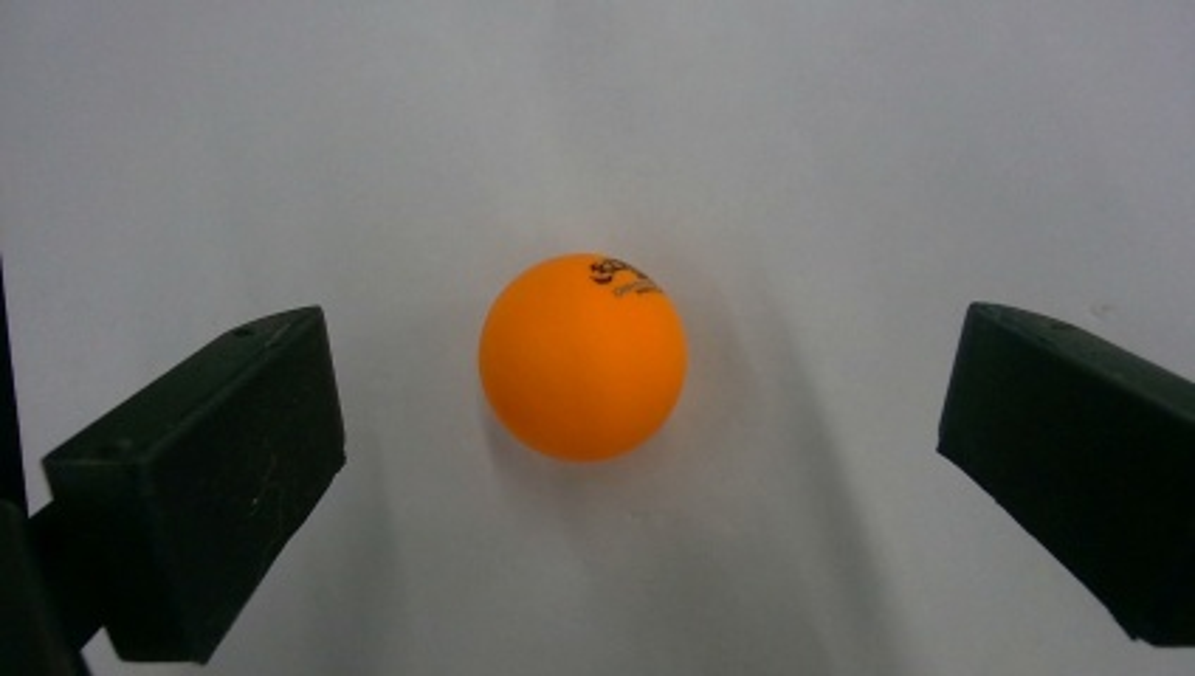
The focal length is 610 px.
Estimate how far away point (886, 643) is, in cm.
12.3
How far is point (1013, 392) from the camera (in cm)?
7.9
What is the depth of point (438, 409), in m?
0.139
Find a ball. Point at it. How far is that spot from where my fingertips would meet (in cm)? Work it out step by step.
Where the fingertips would meet: pixel (644, 384), depth ≈ 11.2 cm
Ball: pixel (584, 356), depth ≈ 10.4 cm
Forward = object depth - fingertip depth = 10.4 - 11.2 = -0.8 cm
Right of the fingertips ≈ -1.1 cm
Down from the fingertips ≈ -0.5 cm
Distance = √(forward² + right² + down²) = √((-0.8)² + (-1.1)² + (-0.5)²) = 1.4 cm
